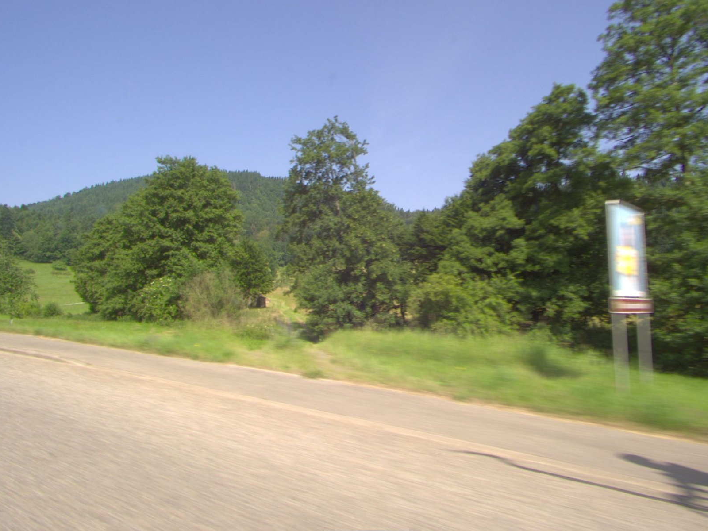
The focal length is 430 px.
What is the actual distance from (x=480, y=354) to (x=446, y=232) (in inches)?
963

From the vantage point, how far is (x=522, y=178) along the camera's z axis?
29017 mm

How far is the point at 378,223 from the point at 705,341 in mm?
21165

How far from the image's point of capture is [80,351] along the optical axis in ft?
28.6

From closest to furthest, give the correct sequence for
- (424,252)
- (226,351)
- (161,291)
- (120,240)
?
(226,351)
(424,252)
(161,291)
(120,240)

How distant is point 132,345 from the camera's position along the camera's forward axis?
31.2 feet

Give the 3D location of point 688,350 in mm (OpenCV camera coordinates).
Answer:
(14423, 3515, 18083)

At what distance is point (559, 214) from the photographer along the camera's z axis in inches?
1009

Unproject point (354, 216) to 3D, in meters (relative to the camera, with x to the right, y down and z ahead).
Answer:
(0.09, -3.57, 32.95)

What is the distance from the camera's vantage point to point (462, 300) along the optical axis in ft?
83.5

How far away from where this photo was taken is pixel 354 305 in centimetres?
3487

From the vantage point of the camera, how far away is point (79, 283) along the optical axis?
61.2 metres

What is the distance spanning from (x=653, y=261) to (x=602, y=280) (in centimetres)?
448

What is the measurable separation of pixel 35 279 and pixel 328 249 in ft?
203

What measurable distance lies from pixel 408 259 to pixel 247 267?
4700 cm

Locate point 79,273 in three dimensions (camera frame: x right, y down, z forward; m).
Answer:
(-37.80, 1.12, 61.61)

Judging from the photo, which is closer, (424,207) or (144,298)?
(424,207)

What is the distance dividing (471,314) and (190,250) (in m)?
37.3

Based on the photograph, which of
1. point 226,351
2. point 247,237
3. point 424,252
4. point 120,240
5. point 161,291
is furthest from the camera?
point 247,237

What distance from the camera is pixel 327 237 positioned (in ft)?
123

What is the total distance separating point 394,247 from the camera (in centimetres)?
3688

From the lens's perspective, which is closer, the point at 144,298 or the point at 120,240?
the point at 144,298

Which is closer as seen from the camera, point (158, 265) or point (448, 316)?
point (448, 316)
